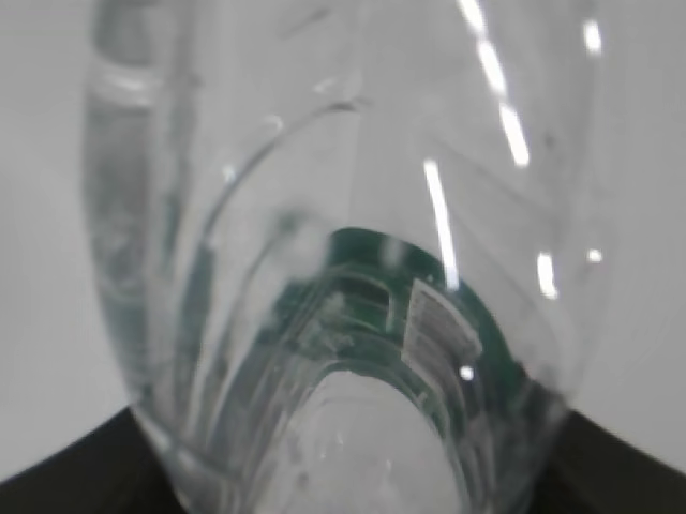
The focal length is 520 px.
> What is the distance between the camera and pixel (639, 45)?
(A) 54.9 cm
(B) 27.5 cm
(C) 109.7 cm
B
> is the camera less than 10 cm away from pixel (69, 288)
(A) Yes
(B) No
B
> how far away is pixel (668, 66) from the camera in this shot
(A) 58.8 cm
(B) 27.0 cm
B
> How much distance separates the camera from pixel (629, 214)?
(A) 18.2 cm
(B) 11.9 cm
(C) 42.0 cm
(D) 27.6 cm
D
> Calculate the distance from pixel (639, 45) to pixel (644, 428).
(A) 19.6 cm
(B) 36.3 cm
A
